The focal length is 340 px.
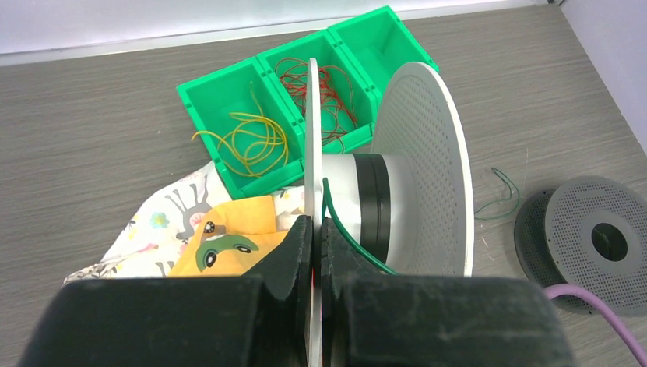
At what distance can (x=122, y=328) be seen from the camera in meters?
0.031

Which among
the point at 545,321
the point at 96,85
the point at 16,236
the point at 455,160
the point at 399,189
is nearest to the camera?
the point at 545,321

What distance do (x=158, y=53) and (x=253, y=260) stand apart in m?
0.398

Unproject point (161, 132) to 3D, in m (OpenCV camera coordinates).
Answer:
(-0.247, -0.077, 0.509)

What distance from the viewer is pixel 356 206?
0.187m

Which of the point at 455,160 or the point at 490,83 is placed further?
the point at 490,83

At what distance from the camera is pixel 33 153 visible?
0.473 meters

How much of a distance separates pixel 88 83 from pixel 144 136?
0.434ft

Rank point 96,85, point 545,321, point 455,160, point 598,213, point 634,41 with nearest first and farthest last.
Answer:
1. point 545,321
2. point 455,160
3. point 598,213
4. point 96,85
5. point 634,41

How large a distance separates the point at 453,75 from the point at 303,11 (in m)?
0.300

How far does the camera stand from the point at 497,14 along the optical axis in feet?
2.266

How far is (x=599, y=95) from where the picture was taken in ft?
2.146

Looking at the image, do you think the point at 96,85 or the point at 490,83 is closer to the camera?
the point at 96,85

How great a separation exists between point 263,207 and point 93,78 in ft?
1.157

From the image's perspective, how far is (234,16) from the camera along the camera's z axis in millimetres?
583

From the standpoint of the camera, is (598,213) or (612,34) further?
(612,34)

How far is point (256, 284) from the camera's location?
3.6cm

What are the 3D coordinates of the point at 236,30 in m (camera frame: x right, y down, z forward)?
(-0.156, -0.273, 0.599)

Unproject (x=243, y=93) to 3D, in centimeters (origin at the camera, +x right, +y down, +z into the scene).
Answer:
(-12.6, -14.0, 52.6)

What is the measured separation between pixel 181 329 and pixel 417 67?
184mm

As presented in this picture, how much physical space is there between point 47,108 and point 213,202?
310 mm

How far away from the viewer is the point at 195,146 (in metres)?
0.509

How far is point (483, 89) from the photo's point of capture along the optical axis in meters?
0.621
